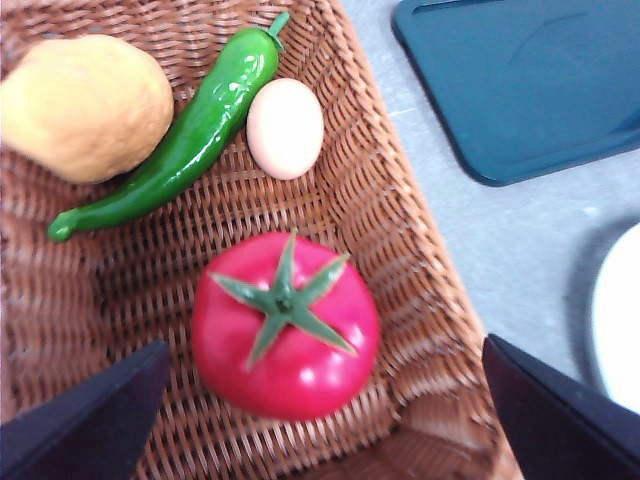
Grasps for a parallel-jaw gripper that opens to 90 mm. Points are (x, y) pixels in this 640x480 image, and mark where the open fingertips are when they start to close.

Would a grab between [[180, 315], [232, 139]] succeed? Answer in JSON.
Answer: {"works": false, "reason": "slips"}

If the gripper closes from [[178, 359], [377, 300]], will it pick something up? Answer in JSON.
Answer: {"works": true}

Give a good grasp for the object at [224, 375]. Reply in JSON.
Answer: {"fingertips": [[194, 275], [373, 379]]}

